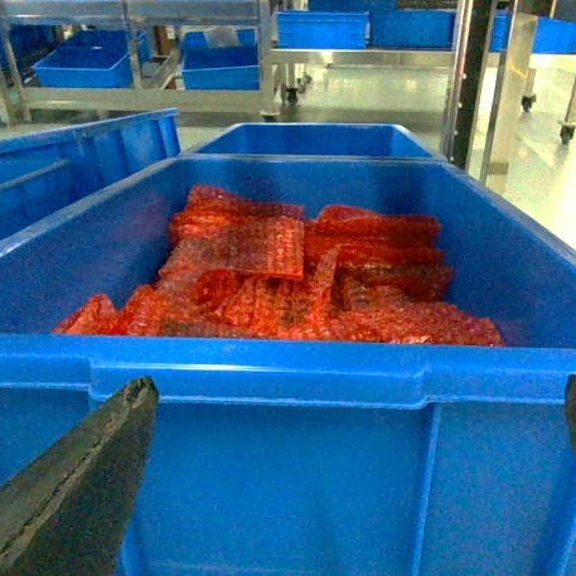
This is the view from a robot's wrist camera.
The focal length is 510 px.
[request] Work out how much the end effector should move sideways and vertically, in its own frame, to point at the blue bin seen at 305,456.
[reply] Left: 13 millimeters; down: 101 millimeters.
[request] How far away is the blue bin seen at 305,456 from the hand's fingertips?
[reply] 125 millimeters.
